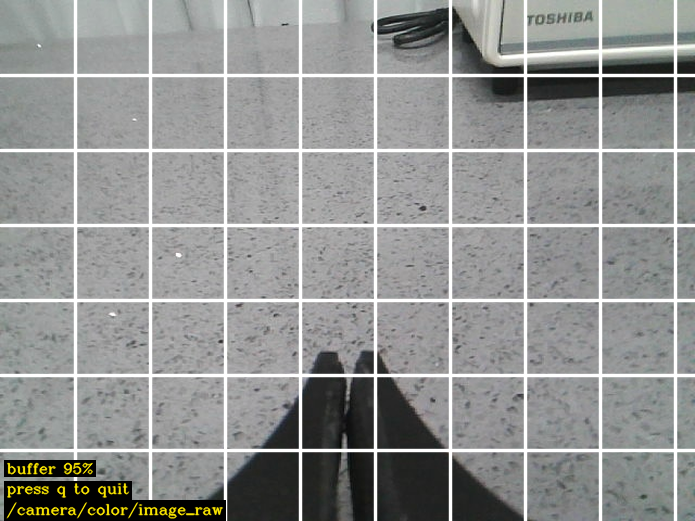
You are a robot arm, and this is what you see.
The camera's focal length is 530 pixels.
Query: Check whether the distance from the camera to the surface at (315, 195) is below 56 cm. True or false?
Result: true
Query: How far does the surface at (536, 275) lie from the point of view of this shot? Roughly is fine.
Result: The depth of the surface at (536, 275) is 22 cm.
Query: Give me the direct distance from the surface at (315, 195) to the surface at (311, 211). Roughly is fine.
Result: The surface at (315, 195) and the surface at (311, 211) are 2 cm apart.
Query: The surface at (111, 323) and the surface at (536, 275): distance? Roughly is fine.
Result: Measured point to point, the surface at (111, 323) and the surface at (536, 275) are 17 cm apart.
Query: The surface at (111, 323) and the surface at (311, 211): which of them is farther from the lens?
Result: In this photo, of the surface at (111, 323) and the surface at (311, 211), the more distant one is the surface at (311, 211).
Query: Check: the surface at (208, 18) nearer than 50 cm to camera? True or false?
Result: false
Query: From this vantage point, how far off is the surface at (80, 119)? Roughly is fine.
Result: Seen from the camera, the surface at (80, 119) lies at a depth of 41 cm.
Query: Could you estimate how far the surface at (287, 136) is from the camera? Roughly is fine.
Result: The surface at (287, 136) is at a depth of 36 cm.
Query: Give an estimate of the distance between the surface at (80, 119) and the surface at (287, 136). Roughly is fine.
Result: From the surface at (80, 119) to the surface at (287, 136) it is 18 cm.
